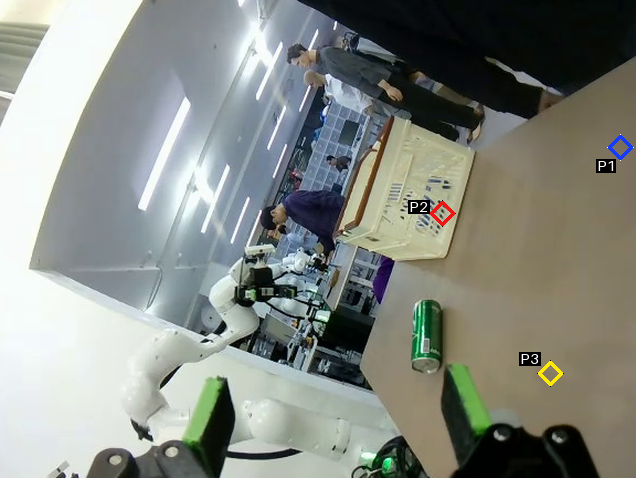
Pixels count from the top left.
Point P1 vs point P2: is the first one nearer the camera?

yes

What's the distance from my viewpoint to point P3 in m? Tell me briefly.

Point P3 is at a depth of 0.381 m.

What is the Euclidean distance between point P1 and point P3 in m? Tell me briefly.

Measured point to point, point P1 and point P3 are 0.269 m apart.

